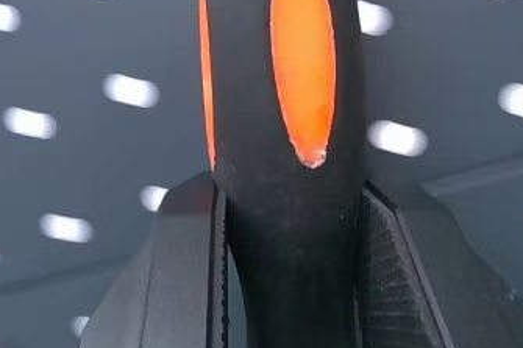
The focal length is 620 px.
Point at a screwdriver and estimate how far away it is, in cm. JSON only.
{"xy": [280, 39], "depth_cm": 8.2}
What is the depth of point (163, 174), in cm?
13.7
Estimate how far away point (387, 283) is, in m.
0.075
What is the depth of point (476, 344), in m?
0.061
